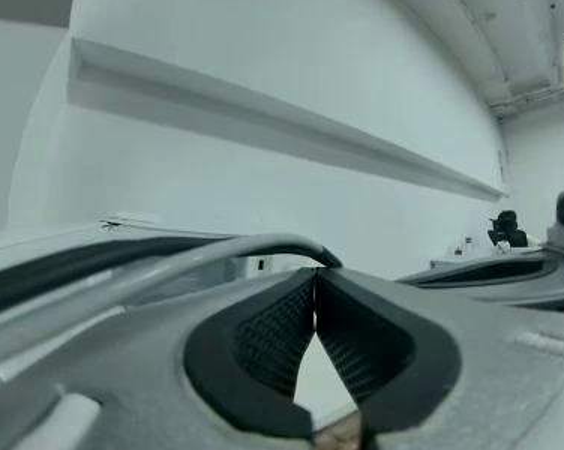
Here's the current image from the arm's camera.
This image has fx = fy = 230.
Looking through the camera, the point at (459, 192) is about 1.903 m away.
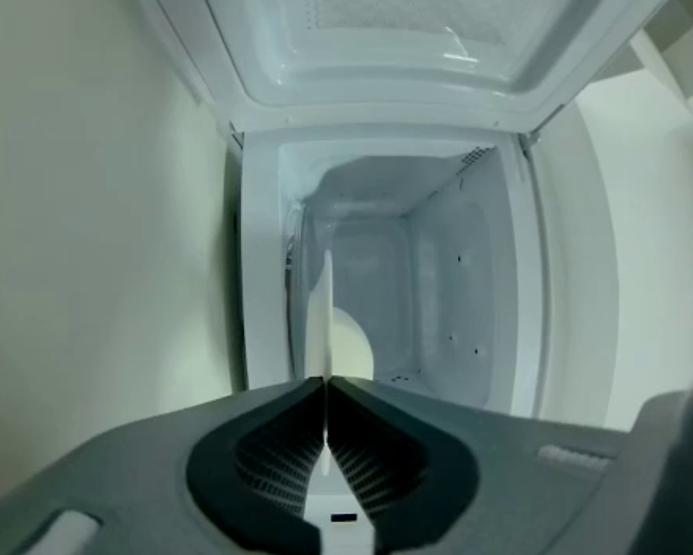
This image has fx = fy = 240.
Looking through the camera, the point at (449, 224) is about 0.284 m away.
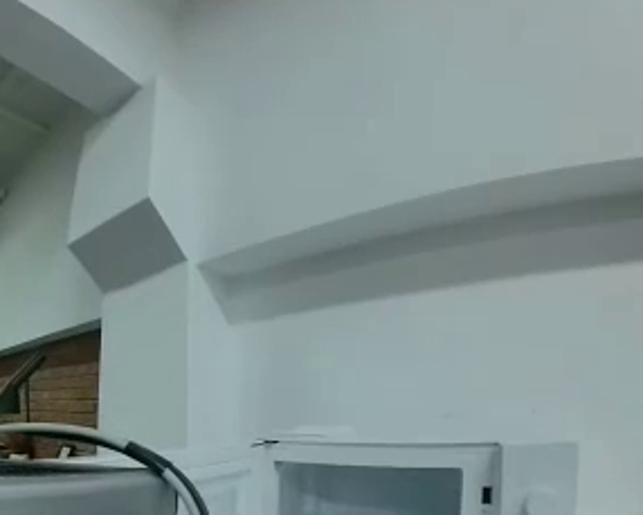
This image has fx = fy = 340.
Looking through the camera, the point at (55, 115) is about 2.002 m away.
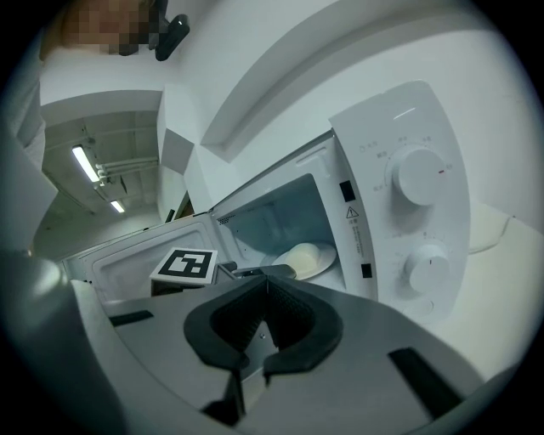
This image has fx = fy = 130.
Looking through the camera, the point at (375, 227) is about 0.091 m away.
